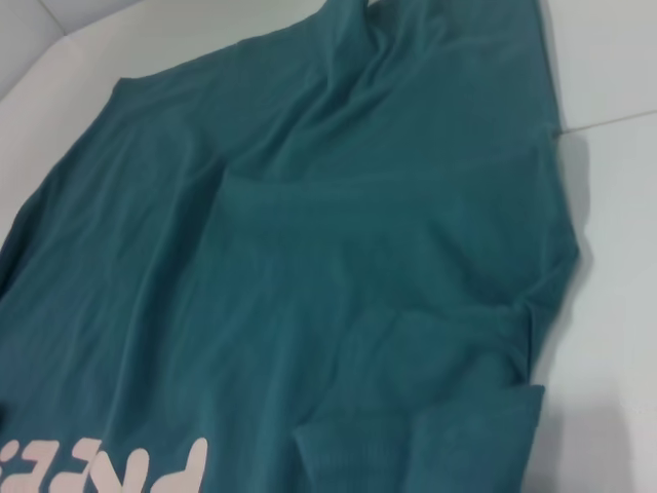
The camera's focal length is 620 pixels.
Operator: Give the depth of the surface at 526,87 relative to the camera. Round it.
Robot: Estimated at 38 cm.
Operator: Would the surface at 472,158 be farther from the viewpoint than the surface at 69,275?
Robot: no
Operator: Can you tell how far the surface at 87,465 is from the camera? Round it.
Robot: Maybe 33 cm.
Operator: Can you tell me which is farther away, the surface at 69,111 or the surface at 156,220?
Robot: The more distant is the surface at 69,111.
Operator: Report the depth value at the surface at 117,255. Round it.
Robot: The camera is 47 cm from the surface at 117,255.
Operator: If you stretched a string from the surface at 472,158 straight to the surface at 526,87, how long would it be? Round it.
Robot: approx 6 cm
